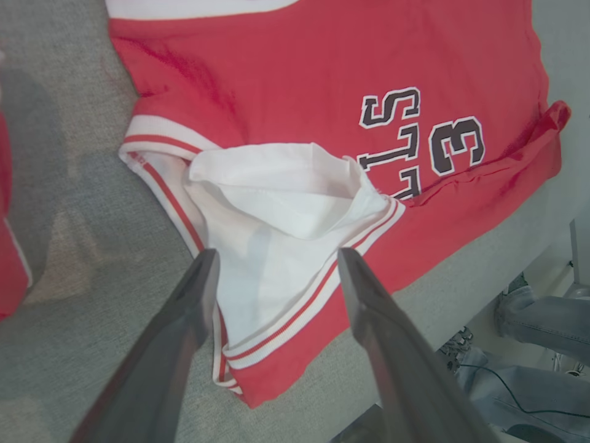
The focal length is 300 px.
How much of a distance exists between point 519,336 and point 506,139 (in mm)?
909

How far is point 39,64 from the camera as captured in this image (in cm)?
13.0

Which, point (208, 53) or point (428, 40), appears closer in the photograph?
point (208, 53)

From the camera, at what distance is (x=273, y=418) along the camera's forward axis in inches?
8.29

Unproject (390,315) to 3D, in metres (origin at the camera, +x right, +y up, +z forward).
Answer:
(0.025, -0.025, 0.078)

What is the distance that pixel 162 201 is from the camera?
0.502ft

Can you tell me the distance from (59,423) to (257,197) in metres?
0.15

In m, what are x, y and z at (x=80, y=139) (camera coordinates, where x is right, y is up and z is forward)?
(-0.101, 0.039, 0.139)

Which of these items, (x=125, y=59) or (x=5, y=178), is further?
(x=125, y=59)

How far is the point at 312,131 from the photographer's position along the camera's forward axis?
0.19 meters

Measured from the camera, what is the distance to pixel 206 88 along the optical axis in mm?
161

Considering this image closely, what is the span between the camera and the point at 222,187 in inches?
5.62

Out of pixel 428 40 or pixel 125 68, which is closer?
pixel 125 68

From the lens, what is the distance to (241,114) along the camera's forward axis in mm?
169

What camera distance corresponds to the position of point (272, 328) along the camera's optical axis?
0.559 feet

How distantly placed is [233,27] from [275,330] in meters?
0.17

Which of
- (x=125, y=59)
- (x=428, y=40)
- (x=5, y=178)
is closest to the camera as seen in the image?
(x=5, y=178)

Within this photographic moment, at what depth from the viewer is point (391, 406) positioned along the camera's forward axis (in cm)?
6.4

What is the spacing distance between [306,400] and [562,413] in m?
0.72

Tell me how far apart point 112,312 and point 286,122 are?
0.14m

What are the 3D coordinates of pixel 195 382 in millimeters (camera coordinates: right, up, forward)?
(-59, -95, 171)

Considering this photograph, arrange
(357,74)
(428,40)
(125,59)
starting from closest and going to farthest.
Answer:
(125,59) < (357,74) < (428,40)

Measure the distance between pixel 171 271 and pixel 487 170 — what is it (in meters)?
0.28
